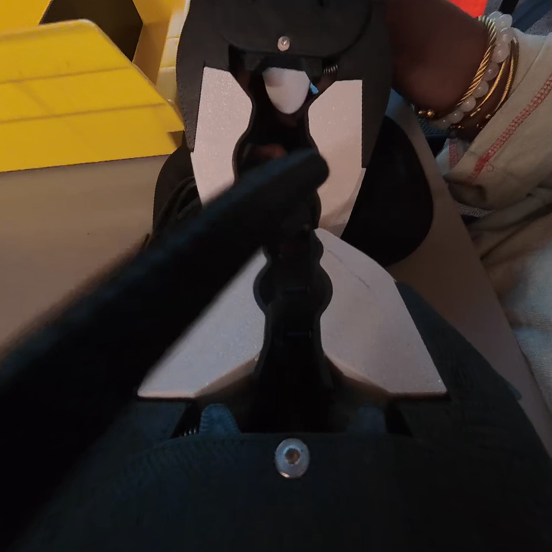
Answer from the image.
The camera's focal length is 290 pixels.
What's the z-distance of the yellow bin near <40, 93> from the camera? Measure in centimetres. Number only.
17.8
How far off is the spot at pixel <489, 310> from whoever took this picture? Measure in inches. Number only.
6.3
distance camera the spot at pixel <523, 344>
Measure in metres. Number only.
0.150
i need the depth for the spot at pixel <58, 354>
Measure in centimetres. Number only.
4.7
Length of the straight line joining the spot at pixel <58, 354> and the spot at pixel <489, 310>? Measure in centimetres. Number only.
19.1
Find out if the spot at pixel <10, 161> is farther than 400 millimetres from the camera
No
